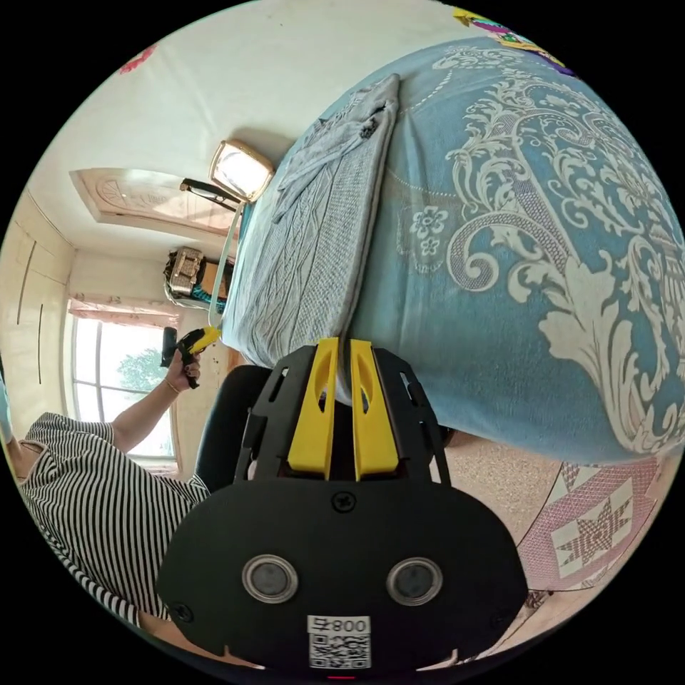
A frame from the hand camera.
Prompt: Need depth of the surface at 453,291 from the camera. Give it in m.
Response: about 0.127 m

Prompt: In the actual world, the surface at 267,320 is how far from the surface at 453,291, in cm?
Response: about 31.9 cm

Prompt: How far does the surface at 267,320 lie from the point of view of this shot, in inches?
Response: about 14.1 in

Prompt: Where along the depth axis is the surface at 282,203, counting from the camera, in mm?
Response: about 450 mm

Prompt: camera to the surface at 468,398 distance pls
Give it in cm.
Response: about 11.2 cm

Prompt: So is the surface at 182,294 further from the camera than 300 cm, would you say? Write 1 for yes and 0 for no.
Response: 0

